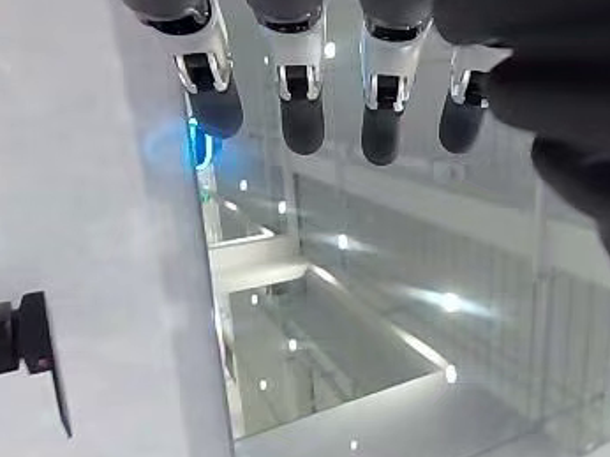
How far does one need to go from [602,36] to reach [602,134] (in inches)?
0.42

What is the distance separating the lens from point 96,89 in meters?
0.419

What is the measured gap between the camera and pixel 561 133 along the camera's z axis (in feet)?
0.187

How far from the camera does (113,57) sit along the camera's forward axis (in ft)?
1.370

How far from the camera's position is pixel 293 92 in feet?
0.536

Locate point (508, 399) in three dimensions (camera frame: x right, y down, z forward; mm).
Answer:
(293, 246, 744)

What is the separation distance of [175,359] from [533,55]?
0.481 meters

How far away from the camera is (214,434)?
53.1 cm

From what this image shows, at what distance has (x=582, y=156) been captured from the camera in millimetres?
58

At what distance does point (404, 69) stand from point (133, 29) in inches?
13.10

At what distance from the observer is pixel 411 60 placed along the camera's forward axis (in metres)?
0.143

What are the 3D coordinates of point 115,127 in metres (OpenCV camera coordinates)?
(-0.146, -0.078, 0.431)

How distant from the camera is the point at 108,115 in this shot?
0.427 metres

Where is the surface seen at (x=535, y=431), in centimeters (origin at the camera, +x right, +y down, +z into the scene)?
(34.8, 30.6, 78.1)

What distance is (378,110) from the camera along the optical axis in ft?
0.551

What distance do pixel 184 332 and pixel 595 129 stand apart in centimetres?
47.2

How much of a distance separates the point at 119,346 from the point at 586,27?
1.565 ft
